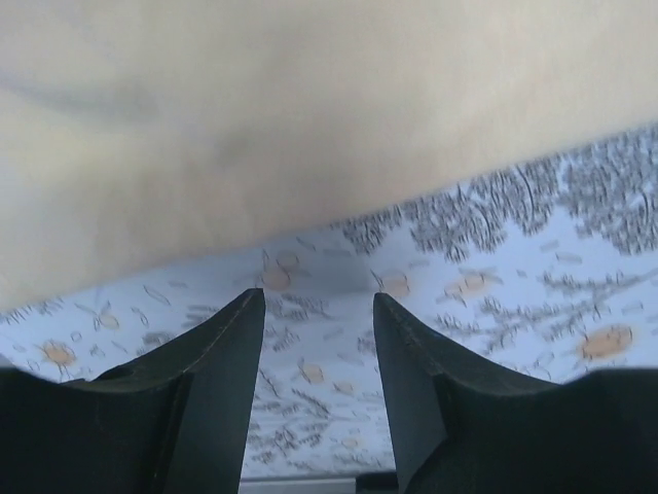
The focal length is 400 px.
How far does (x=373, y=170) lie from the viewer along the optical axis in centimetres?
13.0

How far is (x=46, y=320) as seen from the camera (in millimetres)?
194

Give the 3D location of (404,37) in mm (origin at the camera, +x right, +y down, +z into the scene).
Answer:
(22, -55, 104)

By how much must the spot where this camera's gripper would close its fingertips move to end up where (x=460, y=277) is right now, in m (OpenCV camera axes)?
(0.054, -0.008, 0.004)

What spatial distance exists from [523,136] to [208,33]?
0.094 meters

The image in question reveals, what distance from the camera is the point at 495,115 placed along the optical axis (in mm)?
115

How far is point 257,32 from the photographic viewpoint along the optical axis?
106 millimetres

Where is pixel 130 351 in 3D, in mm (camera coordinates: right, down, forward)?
(-97, 51, 203)

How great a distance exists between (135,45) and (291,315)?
0.113 metres

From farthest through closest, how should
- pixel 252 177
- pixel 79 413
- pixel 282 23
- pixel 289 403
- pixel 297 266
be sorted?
1. pixel 289 403
2. pixel 297 266
3. pixel 252 177
4. pixel 282 23
5. pixel 79 413

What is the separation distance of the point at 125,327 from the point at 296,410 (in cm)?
9.9

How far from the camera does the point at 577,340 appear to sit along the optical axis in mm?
168

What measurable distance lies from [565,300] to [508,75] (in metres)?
0.092

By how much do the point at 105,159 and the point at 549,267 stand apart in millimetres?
162

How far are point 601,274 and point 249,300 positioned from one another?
0.417ft

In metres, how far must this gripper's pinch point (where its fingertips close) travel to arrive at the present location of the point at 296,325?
0.034

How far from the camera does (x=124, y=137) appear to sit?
130 mm

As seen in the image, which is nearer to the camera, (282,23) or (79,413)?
(79,413)

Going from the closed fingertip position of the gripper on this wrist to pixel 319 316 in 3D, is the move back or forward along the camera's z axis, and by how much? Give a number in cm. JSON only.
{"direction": "forward", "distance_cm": 2.4}

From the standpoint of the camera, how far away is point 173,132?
0.418 feet

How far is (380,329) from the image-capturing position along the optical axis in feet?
0.438

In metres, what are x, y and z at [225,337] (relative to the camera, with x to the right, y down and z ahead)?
(-0.023, 0.021, 0.098)

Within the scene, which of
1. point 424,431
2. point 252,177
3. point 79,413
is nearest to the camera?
point 79,413

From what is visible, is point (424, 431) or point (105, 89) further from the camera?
point (105, 89)

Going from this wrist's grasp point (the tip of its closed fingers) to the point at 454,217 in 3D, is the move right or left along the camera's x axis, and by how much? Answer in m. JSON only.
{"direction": "right", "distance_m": 0.047}

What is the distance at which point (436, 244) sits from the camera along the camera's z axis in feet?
0.476

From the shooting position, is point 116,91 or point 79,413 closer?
point 79,413
